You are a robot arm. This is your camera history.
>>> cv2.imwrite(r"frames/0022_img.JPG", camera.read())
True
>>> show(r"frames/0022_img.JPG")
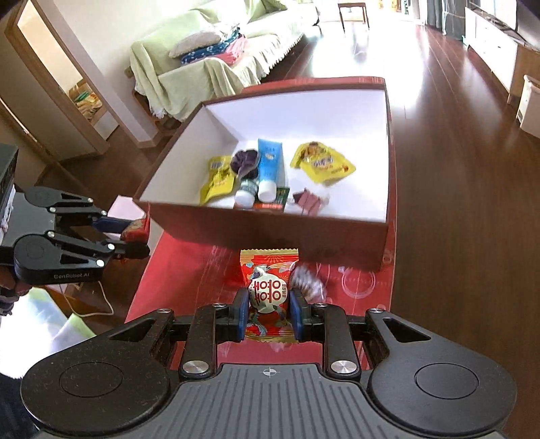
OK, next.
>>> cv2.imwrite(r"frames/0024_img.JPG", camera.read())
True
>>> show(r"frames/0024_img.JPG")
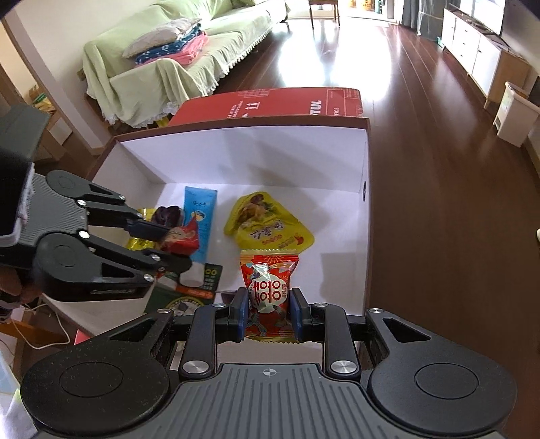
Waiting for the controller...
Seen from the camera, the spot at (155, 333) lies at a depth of 7.1cm.
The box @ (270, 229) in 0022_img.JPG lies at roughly 27.4cm from the camera.
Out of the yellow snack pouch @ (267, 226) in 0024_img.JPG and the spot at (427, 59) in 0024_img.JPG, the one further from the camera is the spot at (427, 59) in 0024_img.JPG.
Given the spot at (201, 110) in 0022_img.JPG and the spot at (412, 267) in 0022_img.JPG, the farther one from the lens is the spot at (412, 267) in 0022_img.JPG.
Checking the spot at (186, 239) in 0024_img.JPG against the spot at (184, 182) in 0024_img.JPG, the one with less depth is the spot at (186, 239) in 0024_img.JPG.
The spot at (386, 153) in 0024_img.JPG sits 121.3cm from the camera.
